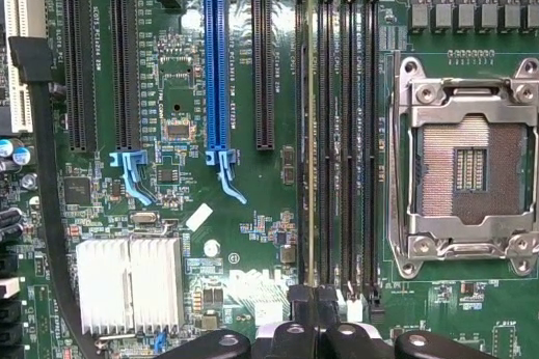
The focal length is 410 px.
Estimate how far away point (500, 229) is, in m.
0.190
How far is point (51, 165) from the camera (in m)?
0.179
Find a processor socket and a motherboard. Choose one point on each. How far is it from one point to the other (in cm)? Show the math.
Processor socket: pixel (469, 139), depth ≈ 18.9 cm
Motherboard: pixel (313, 101), depth ≈ 18.7 cm
Difference in the image plane ≈ 7.5 cm
Depth difference = 18.9 - 18.7 = 0.2 cm
Total distance = √(difference in the image plane² + depth difference²) = √(7.5² + 0.2²) = 7.5 cm
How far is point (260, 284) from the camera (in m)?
0.195
